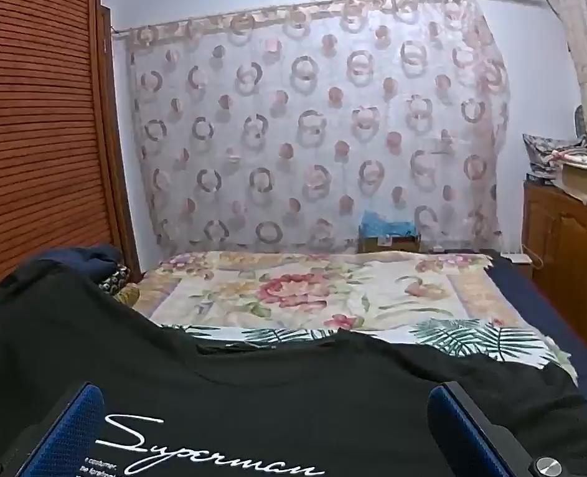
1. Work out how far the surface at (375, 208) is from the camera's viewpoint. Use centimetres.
About 222.8 cm from the camera.
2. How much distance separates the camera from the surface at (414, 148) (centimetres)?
I'd say 212.2 cm.
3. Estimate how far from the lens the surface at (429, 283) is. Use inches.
Depth: 51.0 in.
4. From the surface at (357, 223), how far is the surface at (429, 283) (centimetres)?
Somewhere around 99.7 cm.
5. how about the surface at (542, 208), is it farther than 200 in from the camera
No.
